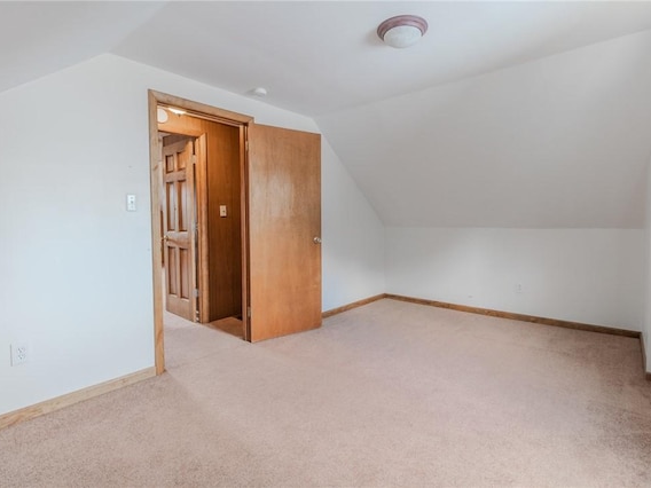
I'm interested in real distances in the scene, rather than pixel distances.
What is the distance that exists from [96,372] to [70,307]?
48 cm

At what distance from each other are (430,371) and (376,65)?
2.27 metres

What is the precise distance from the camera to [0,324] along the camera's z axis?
2.07 meters

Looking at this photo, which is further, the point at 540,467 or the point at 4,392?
the point at 4,392

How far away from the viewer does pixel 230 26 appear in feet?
6.72

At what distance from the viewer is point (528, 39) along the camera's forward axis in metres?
2.12

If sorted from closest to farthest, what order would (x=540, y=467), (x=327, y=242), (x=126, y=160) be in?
1. (x=540, y=467)
2. (x=126, y=160)
3. (x=327, y=242)

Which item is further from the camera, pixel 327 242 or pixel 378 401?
pixel 327 242

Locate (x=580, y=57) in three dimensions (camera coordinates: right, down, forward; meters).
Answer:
(1.64, -1.20, 2.26)

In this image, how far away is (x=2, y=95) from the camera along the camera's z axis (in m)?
2.05

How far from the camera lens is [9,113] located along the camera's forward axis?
207 cm

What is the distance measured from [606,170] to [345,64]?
2.32 metres

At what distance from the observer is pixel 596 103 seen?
247 centimetres

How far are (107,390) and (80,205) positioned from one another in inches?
48.4

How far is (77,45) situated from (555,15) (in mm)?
2488

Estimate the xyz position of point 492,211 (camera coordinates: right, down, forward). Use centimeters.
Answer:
(184, -36, 391)

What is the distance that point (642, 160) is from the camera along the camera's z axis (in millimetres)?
2709

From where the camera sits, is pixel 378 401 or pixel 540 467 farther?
pixel 378 401

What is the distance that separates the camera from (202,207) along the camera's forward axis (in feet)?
13.1

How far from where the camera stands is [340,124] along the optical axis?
376 centimetres

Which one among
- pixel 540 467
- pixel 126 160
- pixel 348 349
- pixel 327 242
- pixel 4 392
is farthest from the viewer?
pixel 327 242

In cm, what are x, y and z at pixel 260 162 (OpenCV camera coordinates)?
(-60, -76, 337)

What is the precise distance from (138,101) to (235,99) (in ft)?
2.78
